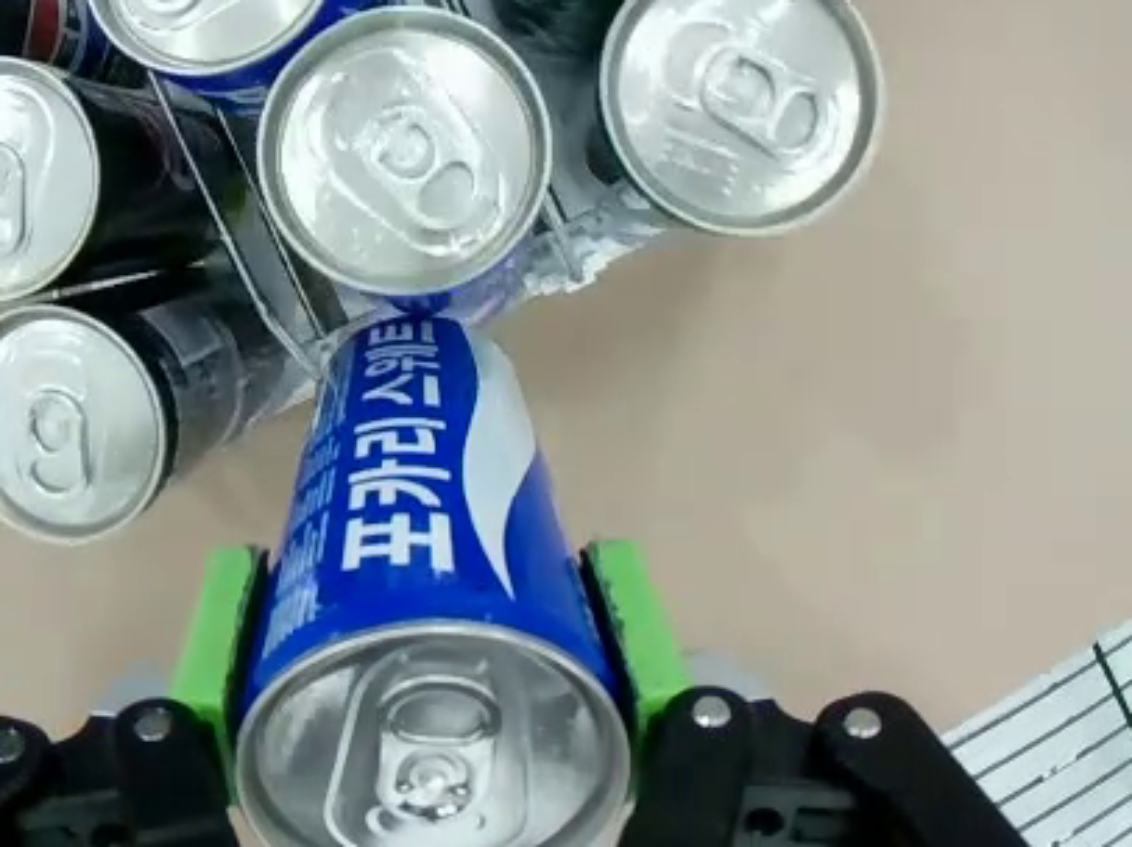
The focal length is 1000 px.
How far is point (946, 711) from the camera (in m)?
0.318
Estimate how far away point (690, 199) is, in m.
0.175
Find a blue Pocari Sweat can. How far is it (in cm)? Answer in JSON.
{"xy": [430, 748], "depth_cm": 10.9}
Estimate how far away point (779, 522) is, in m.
0.318
